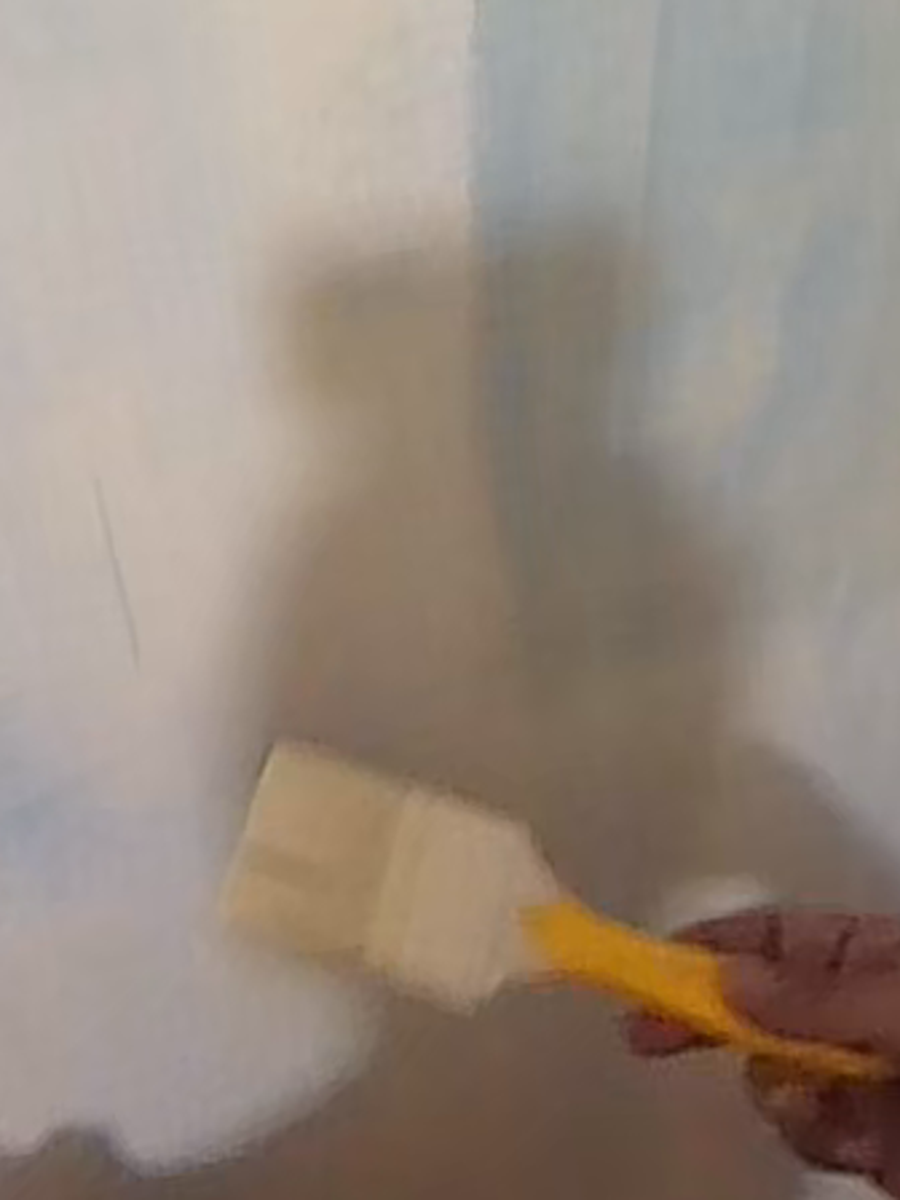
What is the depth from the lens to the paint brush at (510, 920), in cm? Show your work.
Edges: (236, 843), (891, 1069)
Actual span across the line of sight: about 20.6 cm
Apparent span = sqrt((891 - 236)^2 + (1069 - 843)^2) = 693 px
Focal length: about 1570 px
Depth = focal length * actual span / apparent span = 1570 * 20.6 / 693 = 46.7 cm
